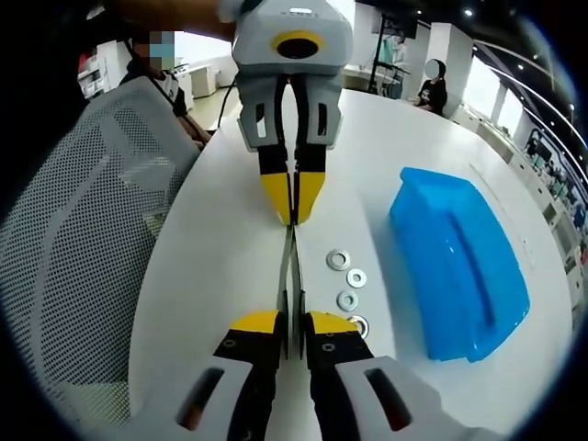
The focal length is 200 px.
Q: For the log: distance between the spot at (269,118) and the spot at (272,325)?
A) 259 millimetres B) 133 millimetres
A: B)
Q: For the log: distance between the spot at (388,129) and the spot at (262,281)?
A) 123 millimetres B) 695 millimetres C) 391 millimetres D) 219 millimetres
A: C)
Q: For the log: distance between the spot at (355,144) and the spot at (295,251)?
A) 213 millimetres B) 107 millimetres C) 426 millimetres D) 53 millimetres
A: A)
